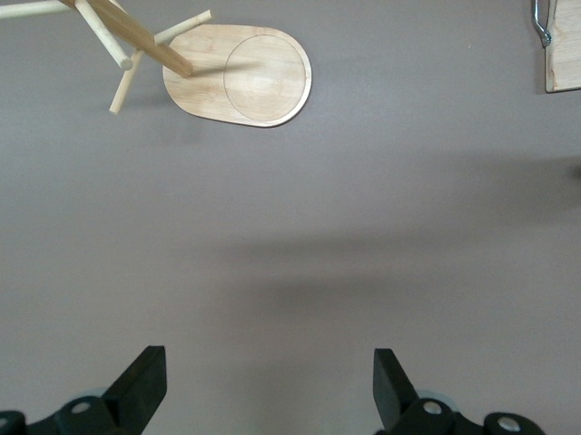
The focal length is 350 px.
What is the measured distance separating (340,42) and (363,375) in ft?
1.71

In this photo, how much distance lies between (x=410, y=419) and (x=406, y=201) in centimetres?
45.8

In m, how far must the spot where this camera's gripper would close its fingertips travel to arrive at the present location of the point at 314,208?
0.39

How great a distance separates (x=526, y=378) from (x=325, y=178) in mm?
458

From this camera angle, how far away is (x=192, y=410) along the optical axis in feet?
2.02

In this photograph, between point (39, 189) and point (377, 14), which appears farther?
point (39, 189)

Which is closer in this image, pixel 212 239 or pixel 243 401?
pixel 212 239

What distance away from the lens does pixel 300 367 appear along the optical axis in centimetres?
58.7

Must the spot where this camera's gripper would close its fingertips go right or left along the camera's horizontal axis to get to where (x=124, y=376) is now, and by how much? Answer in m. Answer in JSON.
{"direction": "left", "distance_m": 0.049}

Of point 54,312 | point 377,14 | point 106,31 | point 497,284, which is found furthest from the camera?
point 54,312

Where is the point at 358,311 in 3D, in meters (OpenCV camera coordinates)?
(0.104, 0.144, 0.563)

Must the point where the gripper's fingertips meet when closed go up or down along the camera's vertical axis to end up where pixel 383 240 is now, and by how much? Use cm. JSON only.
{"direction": "up", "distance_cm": 3.3}

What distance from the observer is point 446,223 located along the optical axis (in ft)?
1.74

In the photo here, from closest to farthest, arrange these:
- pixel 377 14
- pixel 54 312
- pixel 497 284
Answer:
pixel 377 14
pixel 497 284
pixel 54 312

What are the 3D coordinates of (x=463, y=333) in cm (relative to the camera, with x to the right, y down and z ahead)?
(27.1, 17.8, 55.7)

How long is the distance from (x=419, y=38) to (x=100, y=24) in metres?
0.41

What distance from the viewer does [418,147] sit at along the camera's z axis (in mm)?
513

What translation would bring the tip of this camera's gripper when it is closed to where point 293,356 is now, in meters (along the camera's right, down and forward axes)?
(0.011, 0.163, 0.420)

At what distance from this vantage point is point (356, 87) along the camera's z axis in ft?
1.66

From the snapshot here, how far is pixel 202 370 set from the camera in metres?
0.60

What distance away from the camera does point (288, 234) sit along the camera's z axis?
1.802ft

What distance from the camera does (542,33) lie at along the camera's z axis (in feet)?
1.54

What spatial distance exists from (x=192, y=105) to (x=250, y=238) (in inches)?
8.59

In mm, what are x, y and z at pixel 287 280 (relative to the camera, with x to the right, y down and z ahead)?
(-10, 94, 562)

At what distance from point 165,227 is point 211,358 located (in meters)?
0.24

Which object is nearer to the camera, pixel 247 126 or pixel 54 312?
pixel 247 126

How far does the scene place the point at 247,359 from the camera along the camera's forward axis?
1.940 feet
